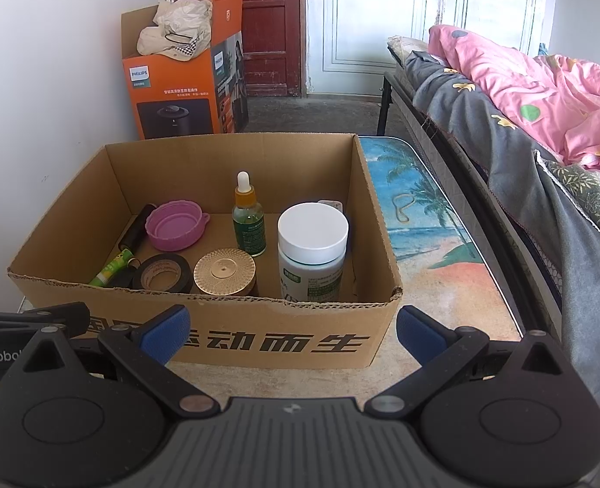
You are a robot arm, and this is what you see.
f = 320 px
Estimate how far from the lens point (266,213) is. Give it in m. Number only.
0.408
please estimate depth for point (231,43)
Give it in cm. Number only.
121.2
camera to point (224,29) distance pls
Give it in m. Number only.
1.102
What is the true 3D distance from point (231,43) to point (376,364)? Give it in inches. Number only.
55.6
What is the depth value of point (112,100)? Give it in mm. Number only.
1143
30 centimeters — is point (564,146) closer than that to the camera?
No.
